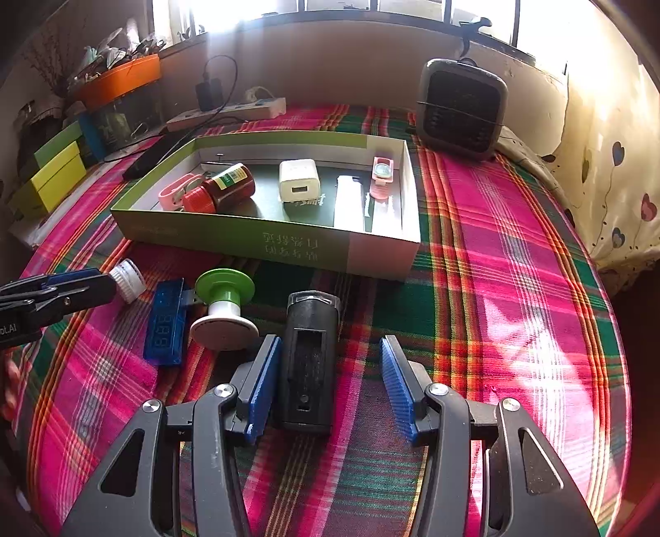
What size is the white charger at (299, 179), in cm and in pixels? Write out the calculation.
True size ≈ 3.2 cm
Endpoints: (278, 182), (318, 178)
Size in pixels = √((318 - 278)² + (182 - 178)²) = 40 px
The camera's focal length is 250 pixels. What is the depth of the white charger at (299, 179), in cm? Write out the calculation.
Depth = focal length × true size / size in pixels = 250 × 3.2 / 40 = 20.0 cm
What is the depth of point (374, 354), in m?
0.126
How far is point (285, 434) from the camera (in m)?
0.101
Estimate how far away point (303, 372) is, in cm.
10.1
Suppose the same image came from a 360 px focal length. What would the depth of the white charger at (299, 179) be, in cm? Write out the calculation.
Depth = focal length × true size / size in pixels = 360 × 3.2 / 40 = 28.8 cm
